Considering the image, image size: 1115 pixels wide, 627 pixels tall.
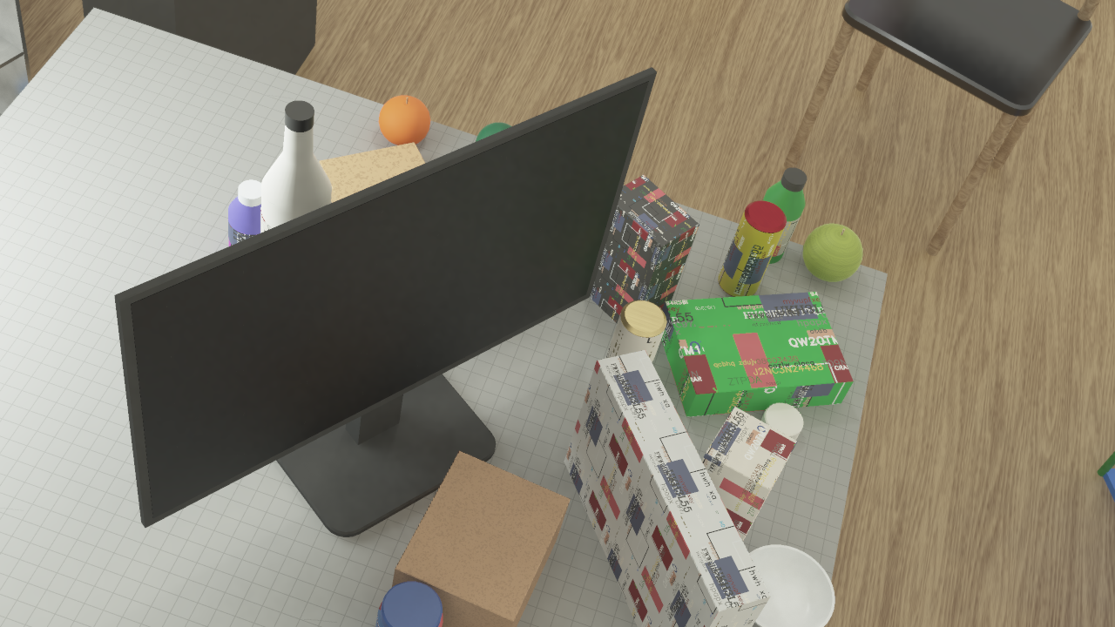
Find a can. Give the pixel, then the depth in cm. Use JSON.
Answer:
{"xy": [752, 248], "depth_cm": 170.7}

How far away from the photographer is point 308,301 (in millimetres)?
1251

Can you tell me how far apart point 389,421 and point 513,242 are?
0.270m

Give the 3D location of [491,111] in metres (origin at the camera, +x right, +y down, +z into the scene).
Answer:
(-0.151, -0.464, 3.186)

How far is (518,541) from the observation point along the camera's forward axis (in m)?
1.404

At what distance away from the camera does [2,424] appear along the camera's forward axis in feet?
4.883

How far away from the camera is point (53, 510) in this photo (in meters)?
1.436

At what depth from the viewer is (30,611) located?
1365 mm

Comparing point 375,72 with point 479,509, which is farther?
point 375,72

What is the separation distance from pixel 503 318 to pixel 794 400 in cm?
38.6

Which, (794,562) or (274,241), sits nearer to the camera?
(274,241)

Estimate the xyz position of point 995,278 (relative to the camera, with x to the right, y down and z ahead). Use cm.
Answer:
(98.4, -7.9, 312.6)

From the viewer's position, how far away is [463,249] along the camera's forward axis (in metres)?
1.363

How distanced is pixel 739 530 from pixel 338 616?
0.419 meters

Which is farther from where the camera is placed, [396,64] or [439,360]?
[396,64]

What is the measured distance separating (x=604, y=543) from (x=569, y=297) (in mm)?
283

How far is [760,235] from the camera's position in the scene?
1688 mm

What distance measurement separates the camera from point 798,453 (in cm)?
164.5
